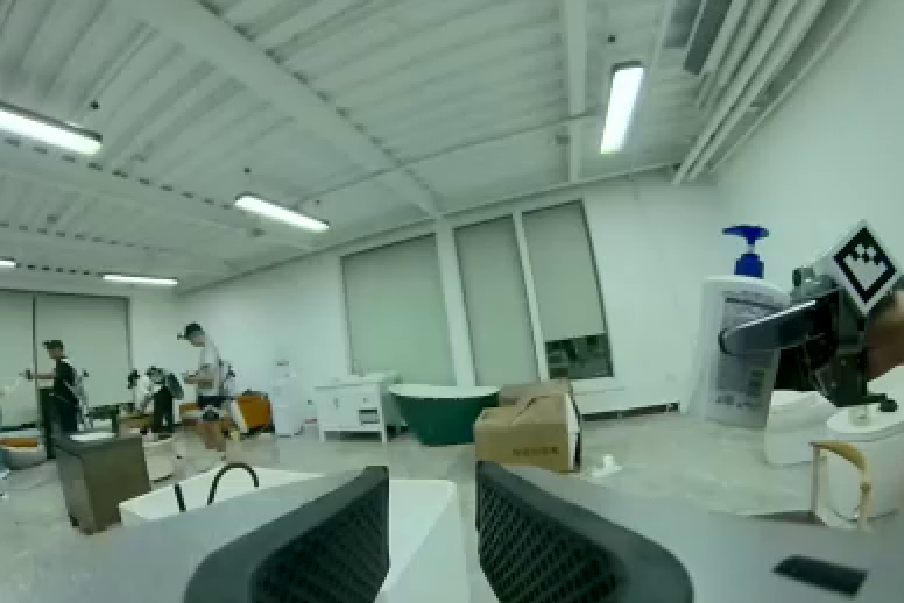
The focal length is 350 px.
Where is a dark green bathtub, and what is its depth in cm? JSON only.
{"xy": [469, 408], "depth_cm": 356.2}
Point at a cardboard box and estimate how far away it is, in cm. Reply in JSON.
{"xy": [527, 434], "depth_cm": 253.1}
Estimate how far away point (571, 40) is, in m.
1.619
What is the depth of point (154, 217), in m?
3.379
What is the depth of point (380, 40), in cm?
178.3
